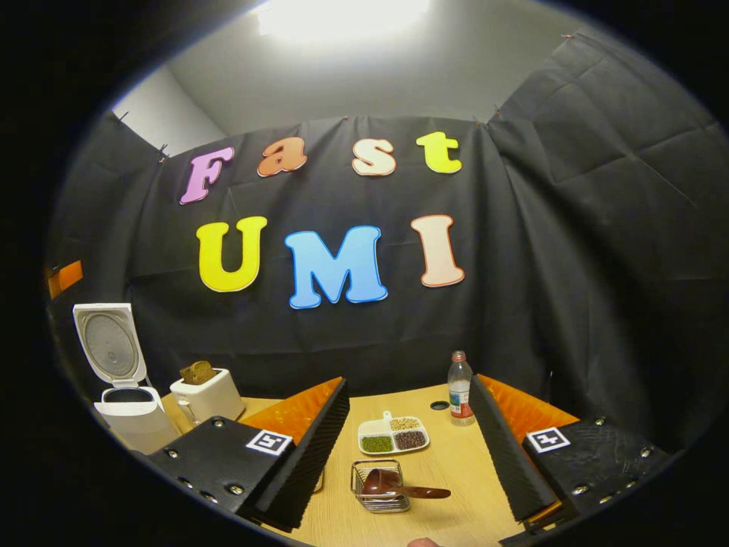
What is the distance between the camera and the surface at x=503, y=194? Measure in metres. About 0.845 m
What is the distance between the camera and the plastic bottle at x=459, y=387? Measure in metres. About 0.449 m
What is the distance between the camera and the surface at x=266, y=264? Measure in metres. About 0.865 m
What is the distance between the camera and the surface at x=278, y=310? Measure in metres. About 0.845 m
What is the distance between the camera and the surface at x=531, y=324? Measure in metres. About 0.718 m
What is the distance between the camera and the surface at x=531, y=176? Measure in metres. About 0.716 m
